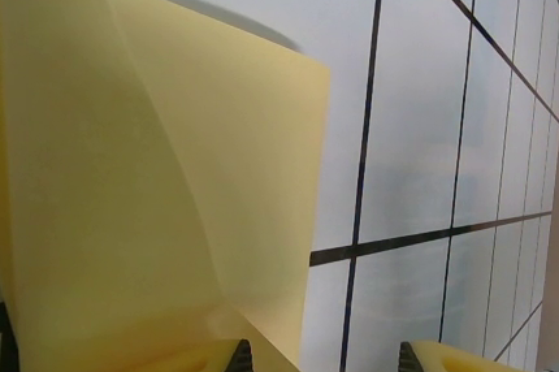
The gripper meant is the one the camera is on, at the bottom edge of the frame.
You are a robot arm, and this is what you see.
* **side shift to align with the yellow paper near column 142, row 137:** 3cm left.
